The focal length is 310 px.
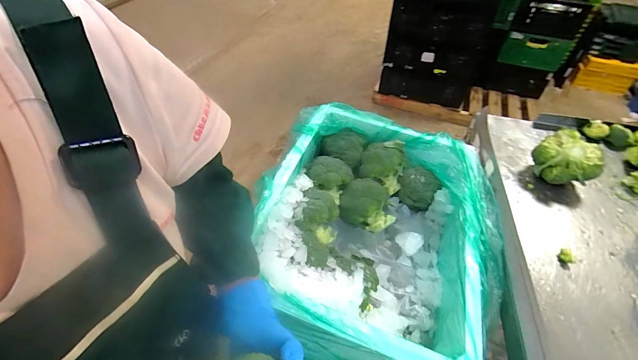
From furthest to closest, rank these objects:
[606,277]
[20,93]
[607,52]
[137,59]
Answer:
[607,52] → [606,277] → [137,59] → [20,93]

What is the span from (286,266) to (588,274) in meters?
0.506

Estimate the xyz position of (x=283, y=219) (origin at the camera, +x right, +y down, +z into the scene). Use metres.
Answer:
(-0.067, 0.075, 0.589)

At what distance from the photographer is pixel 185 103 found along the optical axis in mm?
256

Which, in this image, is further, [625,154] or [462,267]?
[625,154]

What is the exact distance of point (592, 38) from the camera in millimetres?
1552

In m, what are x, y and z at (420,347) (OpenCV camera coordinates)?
(0.143, 0.237, 0.441)

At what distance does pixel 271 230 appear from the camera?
0.570 meters

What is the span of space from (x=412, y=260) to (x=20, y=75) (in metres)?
0.678

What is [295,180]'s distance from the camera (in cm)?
66.1

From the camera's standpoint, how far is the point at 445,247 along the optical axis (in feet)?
2.217

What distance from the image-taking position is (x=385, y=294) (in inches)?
24.31

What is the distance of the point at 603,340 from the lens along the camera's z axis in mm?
453

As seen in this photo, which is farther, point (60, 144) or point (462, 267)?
point (462, 267)

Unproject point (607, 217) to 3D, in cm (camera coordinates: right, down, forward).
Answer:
(54.8, 7.0, 59.2)

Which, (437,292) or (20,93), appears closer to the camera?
(20,93)

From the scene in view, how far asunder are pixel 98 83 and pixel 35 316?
0.146 meters

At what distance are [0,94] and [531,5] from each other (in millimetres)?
1772

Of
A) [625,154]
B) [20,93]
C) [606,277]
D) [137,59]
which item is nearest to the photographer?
[20,93]

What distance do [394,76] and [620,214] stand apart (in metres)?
1.515

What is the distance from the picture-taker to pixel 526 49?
1546 mm

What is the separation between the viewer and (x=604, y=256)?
54.5 centimetres

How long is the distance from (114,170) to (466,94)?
1.973 meters
